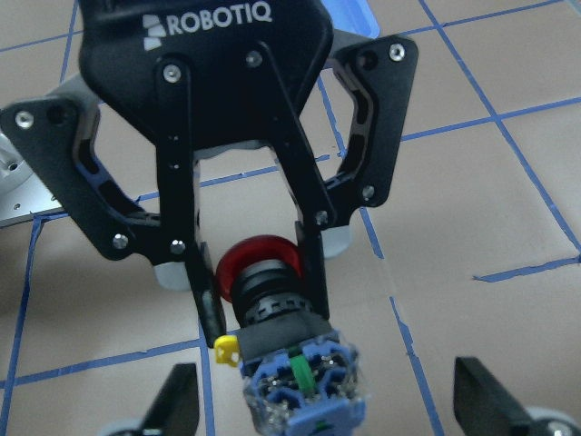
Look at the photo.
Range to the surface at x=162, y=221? Approximately 149 millimetres.
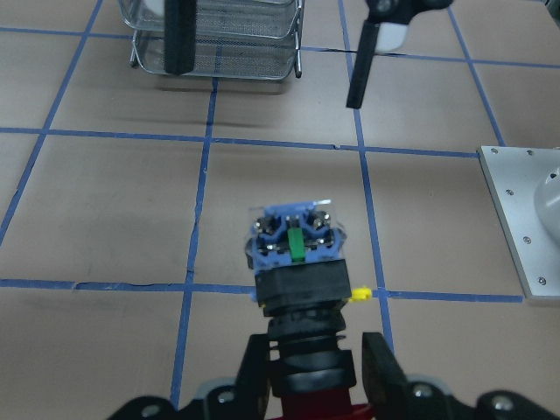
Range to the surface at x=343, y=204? Approximately 575 millimetres.
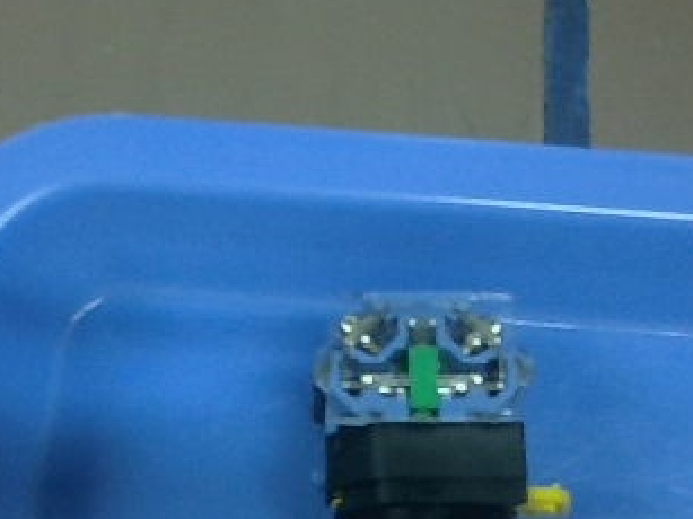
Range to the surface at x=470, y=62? Approximately 234 millimetres.
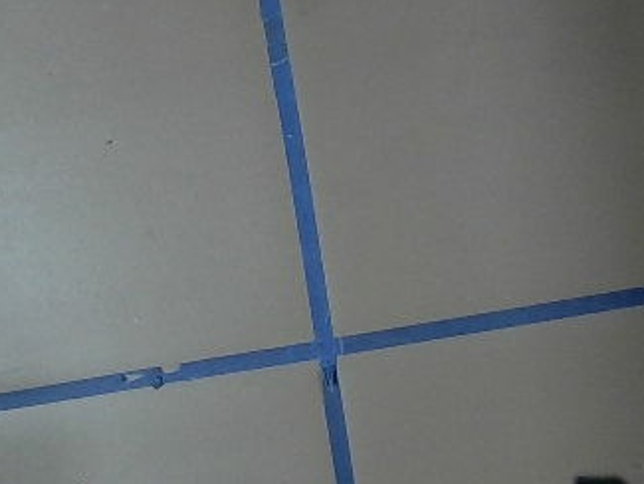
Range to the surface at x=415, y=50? Approximately 471 millimetres.
